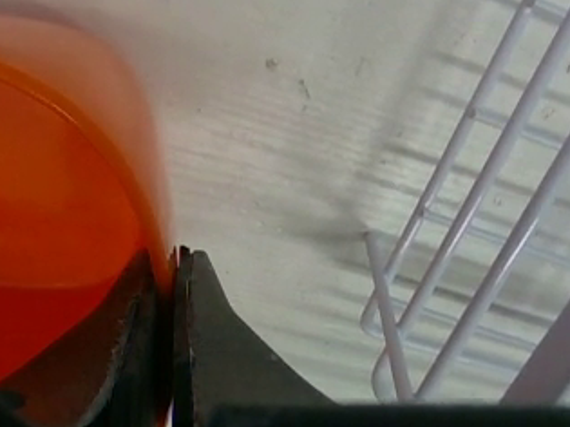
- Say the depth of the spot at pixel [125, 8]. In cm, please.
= 19.0
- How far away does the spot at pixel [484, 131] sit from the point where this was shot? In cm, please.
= 22.1
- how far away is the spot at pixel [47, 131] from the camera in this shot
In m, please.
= 0.196
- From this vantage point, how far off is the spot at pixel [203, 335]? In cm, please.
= 9.6
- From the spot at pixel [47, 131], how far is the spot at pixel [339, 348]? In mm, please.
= 125
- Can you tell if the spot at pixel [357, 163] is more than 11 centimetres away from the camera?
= Yes
